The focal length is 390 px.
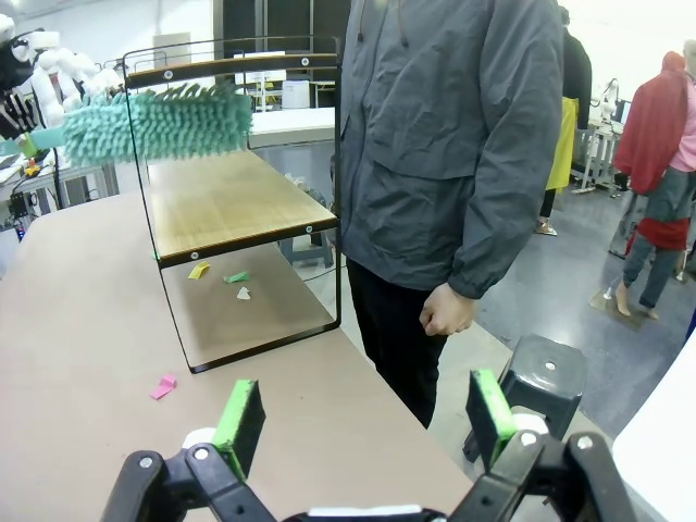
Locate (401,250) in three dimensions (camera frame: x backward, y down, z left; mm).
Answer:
(-653, -33, -89)

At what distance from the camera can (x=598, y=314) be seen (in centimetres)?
184.2

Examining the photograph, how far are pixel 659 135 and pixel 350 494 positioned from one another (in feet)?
6.694

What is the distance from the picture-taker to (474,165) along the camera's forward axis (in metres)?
0.536

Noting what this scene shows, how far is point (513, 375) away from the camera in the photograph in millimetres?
1027

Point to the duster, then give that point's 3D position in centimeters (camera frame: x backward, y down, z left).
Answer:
(153, 124), at (-46.3, -19.8, 26.5)

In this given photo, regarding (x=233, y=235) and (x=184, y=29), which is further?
(x=184, y=29)

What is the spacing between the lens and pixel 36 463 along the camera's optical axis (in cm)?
29.7

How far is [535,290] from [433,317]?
175.4 centimetres

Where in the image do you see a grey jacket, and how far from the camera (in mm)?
(457,163), 540 mm

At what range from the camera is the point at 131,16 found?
196.26 inches

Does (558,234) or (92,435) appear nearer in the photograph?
(92,435)

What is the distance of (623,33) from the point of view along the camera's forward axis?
3548 mm

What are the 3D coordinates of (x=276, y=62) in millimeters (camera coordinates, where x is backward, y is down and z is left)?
(-330, -195, 68)

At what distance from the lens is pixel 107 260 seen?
679 millimetres

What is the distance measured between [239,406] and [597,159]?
5.136 meters

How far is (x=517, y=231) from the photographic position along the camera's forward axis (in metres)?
0.487

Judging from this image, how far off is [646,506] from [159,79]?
62.7cm
